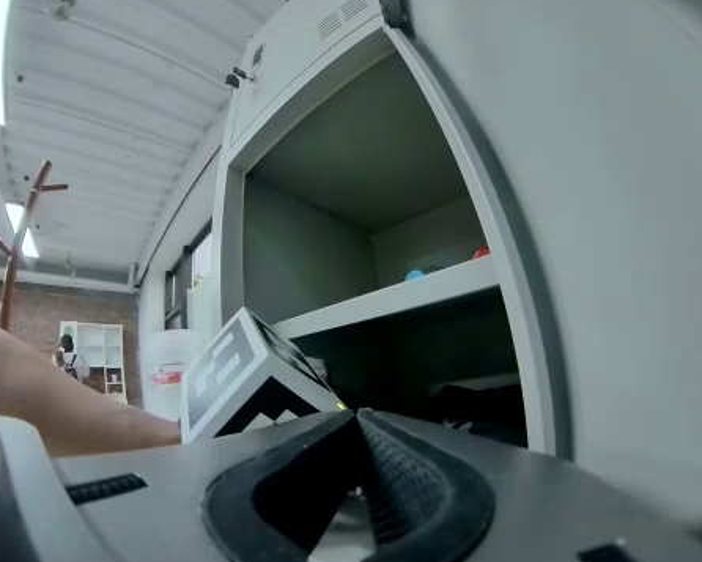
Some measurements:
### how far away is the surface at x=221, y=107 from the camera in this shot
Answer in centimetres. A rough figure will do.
Estimated at 146 centimetres.

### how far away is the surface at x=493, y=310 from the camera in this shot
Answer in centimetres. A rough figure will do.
Estimated at 43 centimetres.

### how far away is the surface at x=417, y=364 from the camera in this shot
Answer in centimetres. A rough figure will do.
Estimated at 51 centimetres.

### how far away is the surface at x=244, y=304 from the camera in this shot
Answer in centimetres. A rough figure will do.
Estimated at 26 centimetres.

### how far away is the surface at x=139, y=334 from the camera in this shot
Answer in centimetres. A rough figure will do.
Estimated at 294 centimetres.

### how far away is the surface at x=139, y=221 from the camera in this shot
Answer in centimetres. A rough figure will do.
Estimated at 230 centimetres.

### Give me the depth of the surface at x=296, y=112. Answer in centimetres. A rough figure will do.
Around 23 centimetres.

